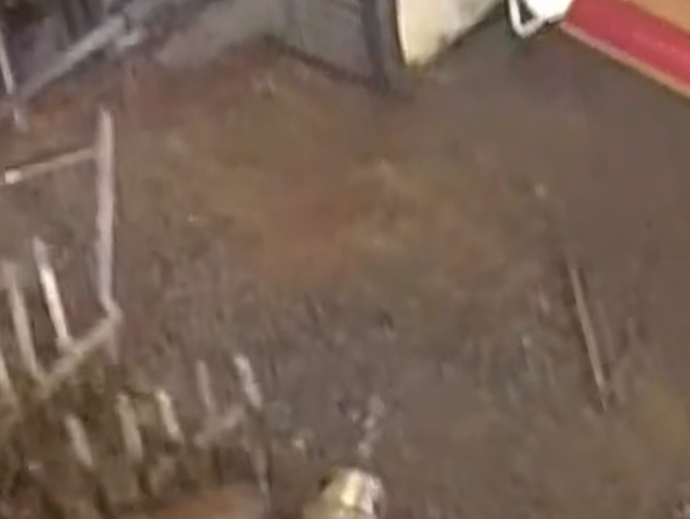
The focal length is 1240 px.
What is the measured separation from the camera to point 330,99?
0.757 meters

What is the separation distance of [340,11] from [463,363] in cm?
23.5

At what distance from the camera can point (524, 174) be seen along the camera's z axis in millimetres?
701

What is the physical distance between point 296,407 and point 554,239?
0.171m

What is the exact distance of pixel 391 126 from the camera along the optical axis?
73.7cm

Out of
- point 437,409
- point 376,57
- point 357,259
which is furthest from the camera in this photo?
point 376,57

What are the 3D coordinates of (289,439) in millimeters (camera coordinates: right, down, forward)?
(-26, 86, 592)

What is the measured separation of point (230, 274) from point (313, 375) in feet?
0.267

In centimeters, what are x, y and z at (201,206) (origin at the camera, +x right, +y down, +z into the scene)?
(-8.1, -3.0, 69.7)

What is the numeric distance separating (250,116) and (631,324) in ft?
0.871

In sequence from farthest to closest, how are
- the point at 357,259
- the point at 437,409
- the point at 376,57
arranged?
the point at 376,57
the point at 357,259
the point at 437,409

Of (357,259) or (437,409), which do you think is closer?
(437,409)

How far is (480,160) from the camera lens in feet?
2.351

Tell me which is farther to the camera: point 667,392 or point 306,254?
point 306,254

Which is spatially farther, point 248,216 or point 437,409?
point 248,216

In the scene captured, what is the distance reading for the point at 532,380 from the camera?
0.622 metres

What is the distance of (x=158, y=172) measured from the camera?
705 millimetres

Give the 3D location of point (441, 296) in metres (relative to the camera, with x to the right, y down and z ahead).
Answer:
(0.051, 0.020, 0.656)

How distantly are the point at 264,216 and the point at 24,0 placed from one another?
0.756 meters

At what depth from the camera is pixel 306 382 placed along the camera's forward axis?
63.0cm

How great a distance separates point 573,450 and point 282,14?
0.317 metres

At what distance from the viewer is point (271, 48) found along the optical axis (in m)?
0.762

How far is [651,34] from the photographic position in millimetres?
760
